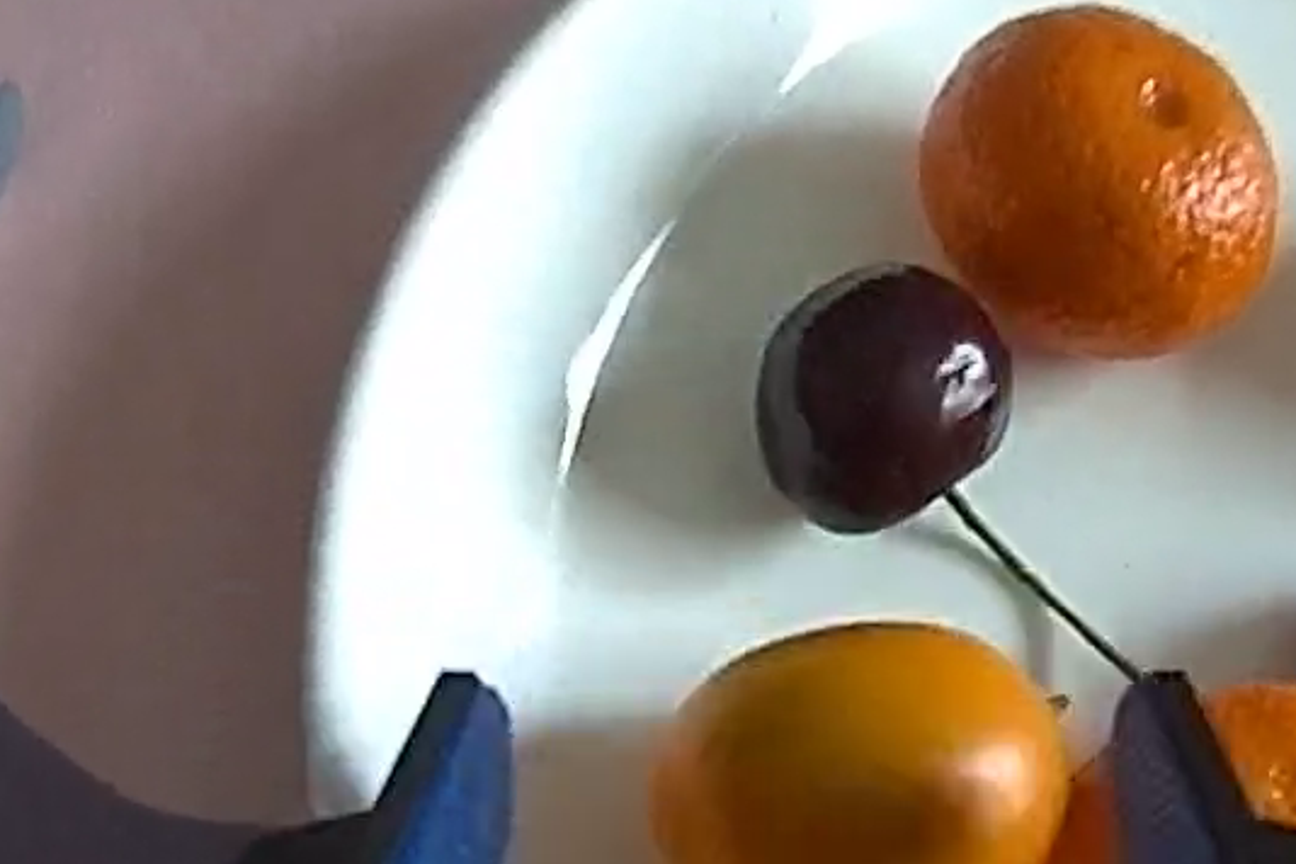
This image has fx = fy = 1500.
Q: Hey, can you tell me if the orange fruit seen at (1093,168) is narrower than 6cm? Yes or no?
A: Yes.
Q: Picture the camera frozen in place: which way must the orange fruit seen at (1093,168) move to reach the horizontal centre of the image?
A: Left.
